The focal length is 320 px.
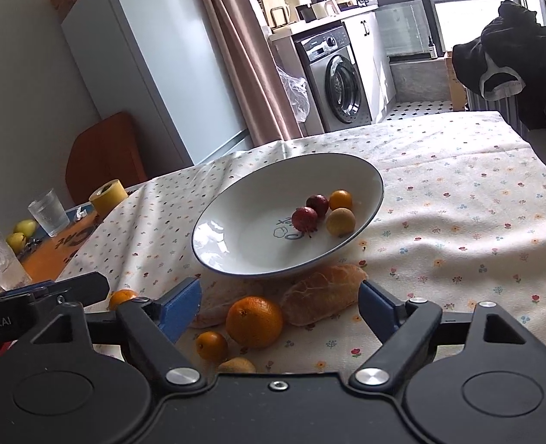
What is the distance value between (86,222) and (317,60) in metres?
1.471

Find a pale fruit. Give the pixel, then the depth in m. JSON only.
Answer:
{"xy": [238, 365], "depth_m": 0.209}

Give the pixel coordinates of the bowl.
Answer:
[226, 263]

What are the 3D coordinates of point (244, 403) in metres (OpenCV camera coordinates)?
(-0.005, 0.033, 0.052)

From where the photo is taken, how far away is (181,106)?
1.065m

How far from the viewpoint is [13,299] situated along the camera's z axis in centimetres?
12.2

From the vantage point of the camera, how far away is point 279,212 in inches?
14.91

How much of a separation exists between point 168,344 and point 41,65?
155.5 cm

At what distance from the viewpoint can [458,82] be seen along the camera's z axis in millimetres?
1905

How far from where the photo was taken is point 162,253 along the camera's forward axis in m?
0.408

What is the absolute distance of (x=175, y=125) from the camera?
3.468 ft

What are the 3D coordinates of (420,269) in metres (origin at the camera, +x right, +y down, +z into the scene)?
(0.121, 0.040, 0.244)

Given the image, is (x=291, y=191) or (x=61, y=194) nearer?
(x=291, y=191)

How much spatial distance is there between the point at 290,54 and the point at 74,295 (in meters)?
1.633

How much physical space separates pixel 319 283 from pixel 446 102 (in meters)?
2.645

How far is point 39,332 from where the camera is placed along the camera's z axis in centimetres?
6.8

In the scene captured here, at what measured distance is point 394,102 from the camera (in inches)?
99.42

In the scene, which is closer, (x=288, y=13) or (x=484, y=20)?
(x=288, y=13)

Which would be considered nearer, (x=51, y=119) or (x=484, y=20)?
(x=51, y=119)
